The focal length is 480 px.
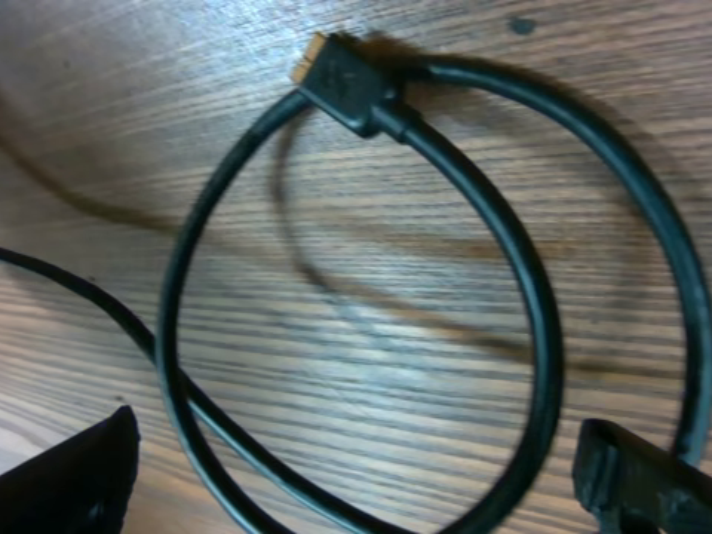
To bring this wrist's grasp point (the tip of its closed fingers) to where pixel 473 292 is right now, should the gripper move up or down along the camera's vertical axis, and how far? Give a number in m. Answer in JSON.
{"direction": "up", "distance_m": 0.028}

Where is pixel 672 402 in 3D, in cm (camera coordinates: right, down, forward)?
(7.9, 3.4, 11.7)

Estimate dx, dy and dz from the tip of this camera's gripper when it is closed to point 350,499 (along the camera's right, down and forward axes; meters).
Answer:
(-0.003, 0.061, 0.102)

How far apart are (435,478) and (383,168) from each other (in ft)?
0.364

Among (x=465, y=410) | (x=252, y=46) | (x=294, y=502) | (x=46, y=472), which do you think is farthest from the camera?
(x=294, y=502)

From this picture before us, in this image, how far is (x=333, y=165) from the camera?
0.425 feet

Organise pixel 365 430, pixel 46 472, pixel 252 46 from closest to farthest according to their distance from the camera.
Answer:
1. pixel 46 472
2. pixel 252 46
3. pixel 365 430

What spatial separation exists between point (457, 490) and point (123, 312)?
14.0 cm

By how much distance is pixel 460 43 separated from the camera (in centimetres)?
10.3

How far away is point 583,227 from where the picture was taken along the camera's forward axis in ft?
0.355

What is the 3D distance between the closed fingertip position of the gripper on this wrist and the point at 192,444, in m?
0.053

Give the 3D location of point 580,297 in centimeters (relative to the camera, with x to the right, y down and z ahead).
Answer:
(5.5, 0.7, 11.6)

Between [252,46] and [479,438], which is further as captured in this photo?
[479,438]

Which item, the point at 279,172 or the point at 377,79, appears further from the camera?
the point at 279,172

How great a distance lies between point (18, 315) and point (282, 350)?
0.564 feet

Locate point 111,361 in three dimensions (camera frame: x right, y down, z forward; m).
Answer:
(-0.116, 0.045, 0.231)

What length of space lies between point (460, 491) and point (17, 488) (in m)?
0.139

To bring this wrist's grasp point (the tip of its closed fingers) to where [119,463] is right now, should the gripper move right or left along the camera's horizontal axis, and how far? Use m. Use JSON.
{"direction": "left", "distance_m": 0.045}

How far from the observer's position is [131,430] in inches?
3.69

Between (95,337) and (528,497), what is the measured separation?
19.8 cm

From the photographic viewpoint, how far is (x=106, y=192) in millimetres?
177

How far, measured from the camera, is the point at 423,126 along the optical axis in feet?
0.327

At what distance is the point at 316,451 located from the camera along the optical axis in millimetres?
192

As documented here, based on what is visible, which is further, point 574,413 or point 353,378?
point 353,378

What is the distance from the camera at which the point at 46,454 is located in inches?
2.89

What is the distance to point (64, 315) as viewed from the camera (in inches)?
9.11

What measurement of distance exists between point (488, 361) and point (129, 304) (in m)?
0.149
